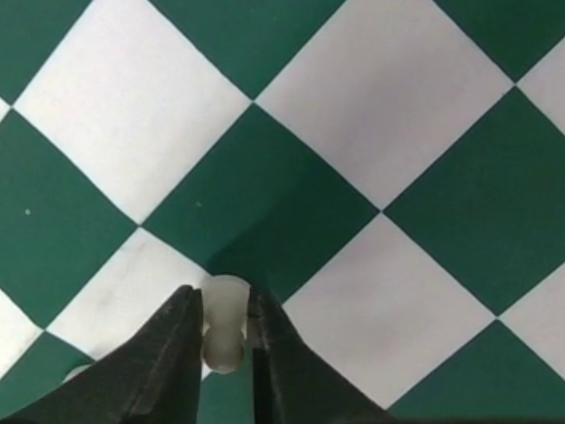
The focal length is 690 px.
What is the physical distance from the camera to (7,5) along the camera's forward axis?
136 millimetres

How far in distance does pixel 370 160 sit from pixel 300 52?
0.03 metres

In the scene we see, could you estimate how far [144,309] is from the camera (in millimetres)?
159

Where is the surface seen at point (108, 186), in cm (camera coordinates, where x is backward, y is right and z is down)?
(-14.8, -3.8, -0.6)

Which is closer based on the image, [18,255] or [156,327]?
[156,327]

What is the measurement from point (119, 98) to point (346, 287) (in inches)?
2.53

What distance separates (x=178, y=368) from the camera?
0.10 m

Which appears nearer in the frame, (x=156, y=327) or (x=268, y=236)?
(x=156, y=327)

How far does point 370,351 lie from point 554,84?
0.231 feet

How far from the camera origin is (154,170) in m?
0.15

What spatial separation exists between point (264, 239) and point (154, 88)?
0.131 feet

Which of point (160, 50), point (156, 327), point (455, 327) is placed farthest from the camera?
point (455, 327)

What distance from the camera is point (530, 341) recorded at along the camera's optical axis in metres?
0.16

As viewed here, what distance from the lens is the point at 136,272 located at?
15.6 cm

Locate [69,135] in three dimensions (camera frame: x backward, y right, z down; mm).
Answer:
(-145, -45, -16)

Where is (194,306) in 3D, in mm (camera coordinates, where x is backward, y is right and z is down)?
(-128, -17, 18)

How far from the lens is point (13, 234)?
0.504ft

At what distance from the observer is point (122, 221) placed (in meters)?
0.15

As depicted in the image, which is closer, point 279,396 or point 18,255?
point 279,396

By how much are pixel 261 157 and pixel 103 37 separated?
0.04 m

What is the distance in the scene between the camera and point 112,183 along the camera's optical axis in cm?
14.8

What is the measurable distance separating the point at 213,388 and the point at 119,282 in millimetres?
35

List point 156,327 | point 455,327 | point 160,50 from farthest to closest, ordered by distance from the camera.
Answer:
1. point 455,327
2. point 160,50
3. point 156,327
